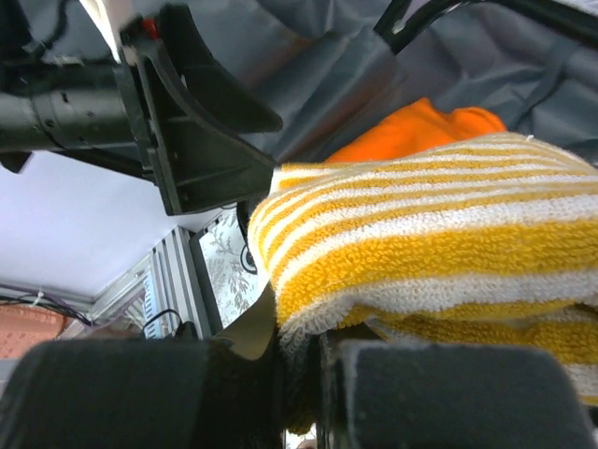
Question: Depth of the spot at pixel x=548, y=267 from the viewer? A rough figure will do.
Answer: approximately 8 cm

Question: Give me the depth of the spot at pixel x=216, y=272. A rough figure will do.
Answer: approximately 64 cm

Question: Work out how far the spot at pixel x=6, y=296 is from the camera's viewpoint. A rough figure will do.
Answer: approximately 68 cm

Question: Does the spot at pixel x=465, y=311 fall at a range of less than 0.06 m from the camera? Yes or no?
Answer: no

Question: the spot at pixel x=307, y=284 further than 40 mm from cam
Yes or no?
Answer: yes

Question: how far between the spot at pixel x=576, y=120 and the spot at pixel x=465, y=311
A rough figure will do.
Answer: approximately 39 cm

